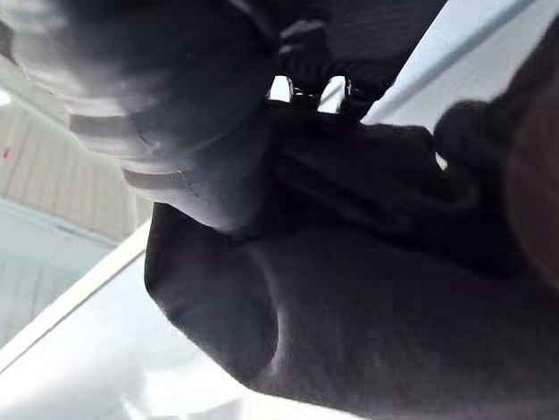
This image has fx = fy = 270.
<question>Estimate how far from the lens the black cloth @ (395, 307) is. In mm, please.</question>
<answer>Around 74mm.</answer>
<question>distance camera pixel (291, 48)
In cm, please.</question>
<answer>Around 8.4cm.</answer>
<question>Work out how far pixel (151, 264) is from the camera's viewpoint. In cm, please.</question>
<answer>Around 9.9cm.</answer>
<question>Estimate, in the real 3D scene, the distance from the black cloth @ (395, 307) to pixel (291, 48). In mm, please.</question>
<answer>Around 81mm.</answer>
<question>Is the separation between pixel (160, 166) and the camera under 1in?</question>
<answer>No.</answer>
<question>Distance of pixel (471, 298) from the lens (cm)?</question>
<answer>Around 7.3cm.</answer>
